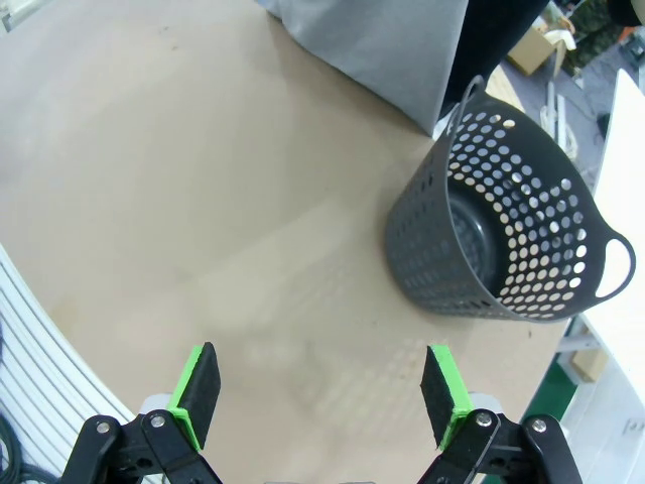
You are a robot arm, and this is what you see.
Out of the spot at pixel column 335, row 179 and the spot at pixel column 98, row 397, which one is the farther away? spot at pixel column 335, row 179
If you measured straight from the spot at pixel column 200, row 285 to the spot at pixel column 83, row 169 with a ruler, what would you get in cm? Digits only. 24.0
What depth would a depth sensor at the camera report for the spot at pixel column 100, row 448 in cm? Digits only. 7.4
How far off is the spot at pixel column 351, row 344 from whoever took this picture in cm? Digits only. 45.6
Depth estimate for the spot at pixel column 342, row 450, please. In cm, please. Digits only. 41.9
